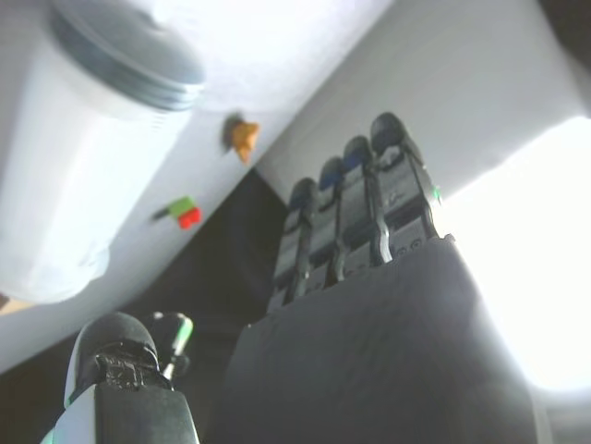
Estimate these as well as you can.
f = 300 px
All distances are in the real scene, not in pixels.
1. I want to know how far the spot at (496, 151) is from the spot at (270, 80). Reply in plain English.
A straight line from the spot at (496, 151) to the spot at (270, 80) would be 40.2 cm long.
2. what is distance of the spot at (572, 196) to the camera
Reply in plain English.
The distance between the lens and the spot at (572, 196) is 49.7 cm.
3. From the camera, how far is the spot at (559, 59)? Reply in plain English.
Seen from the camera, the spot at (559, 59) lies at a depth of 41.3 cm.
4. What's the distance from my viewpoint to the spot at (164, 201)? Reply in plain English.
The spot at (164, 201) has a depth from the camera of 38.4 cm.
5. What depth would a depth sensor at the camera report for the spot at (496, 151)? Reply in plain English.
The z-distance from the camera to the spot at (496, 151) is 50.1 cm.
